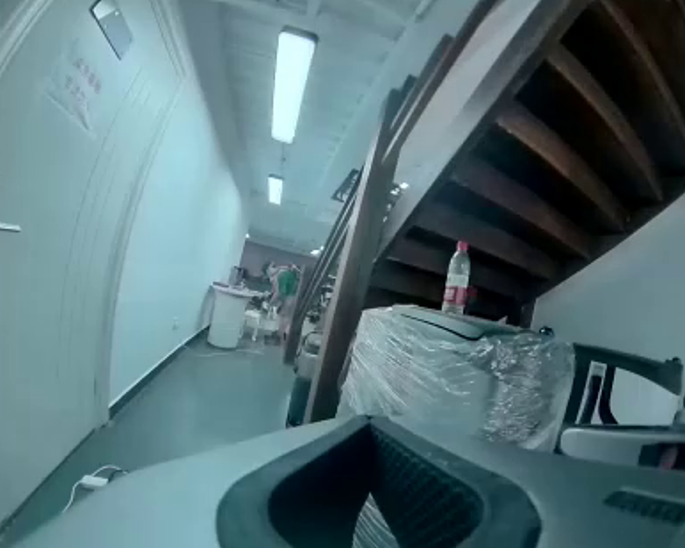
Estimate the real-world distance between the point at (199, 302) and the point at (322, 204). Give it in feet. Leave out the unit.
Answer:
7.8
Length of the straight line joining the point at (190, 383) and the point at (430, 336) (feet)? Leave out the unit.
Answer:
7.0
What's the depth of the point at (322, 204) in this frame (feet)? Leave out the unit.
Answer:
14.1
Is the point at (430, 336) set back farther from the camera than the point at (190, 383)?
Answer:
nope
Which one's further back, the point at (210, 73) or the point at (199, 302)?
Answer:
point at (199, 302)
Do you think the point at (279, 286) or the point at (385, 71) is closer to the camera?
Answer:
point at (385, 71)
